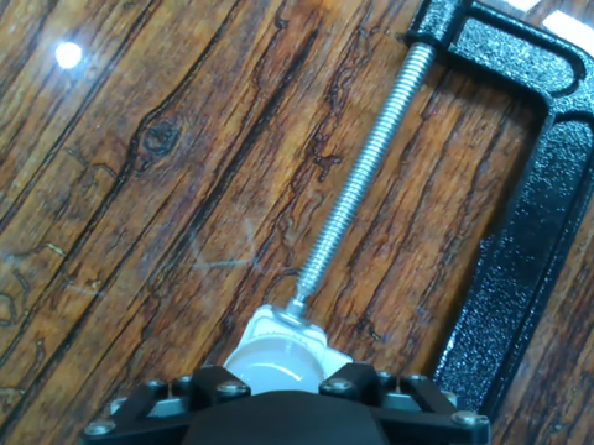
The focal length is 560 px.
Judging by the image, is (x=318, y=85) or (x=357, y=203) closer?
(x=357, y=203)

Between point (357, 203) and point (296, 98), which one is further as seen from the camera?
point (296, 98)

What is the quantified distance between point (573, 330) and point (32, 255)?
12.84 inches

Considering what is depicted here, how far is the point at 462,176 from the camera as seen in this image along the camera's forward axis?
337 mm

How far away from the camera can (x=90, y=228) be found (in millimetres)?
339

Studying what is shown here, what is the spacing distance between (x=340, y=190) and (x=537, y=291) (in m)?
0.125

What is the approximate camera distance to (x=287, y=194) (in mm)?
338

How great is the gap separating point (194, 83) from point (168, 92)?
0.66 inches

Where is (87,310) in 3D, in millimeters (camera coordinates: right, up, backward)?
(-126, -53, -338)

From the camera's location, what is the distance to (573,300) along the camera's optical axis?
332 millimetres

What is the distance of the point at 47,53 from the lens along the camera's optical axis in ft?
1.126

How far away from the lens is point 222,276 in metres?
0.337

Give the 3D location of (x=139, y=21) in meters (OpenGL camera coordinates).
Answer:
(-0.097, 0.123, -0.343)

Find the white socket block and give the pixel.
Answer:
[311,336]

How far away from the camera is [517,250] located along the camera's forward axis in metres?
0.322

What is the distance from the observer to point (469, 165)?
337 mm

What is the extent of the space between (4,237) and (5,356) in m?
0.071
